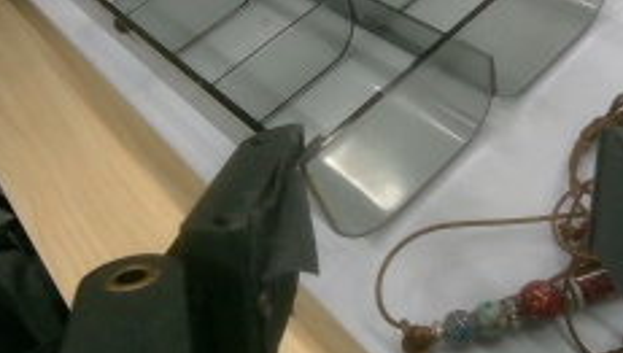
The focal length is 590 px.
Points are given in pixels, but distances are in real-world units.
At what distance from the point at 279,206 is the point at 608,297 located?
0.090 meters

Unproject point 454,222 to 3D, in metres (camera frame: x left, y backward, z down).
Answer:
(-0.038, -0.154, 0.012)

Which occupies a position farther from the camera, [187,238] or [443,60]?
[443,60]

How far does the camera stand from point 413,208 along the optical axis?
0.160m

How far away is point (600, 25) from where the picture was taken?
0.176 metres

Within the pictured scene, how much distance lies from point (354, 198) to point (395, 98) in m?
0.026

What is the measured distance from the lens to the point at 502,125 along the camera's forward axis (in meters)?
0.166

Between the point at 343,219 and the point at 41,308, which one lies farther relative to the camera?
the point at 41,308

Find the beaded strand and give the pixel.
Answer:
(527,300)

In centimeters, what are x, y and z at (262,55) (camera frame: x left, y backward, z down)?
(1.5, -18.7, -3.9)

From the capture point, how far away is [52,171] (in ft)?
0.804

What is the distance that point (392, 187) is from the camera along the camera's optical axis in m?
0.149

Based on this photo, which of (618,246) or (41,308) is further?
(41,308)

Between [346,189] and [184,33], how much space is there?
4.77 inches

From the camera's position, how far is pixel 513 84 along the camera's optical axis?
16.3cm

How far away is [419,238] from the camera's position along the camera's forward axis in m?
0.155

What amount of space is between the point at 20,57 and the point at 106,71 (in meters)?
0.089

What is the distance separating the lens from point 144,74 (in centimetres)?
22.9
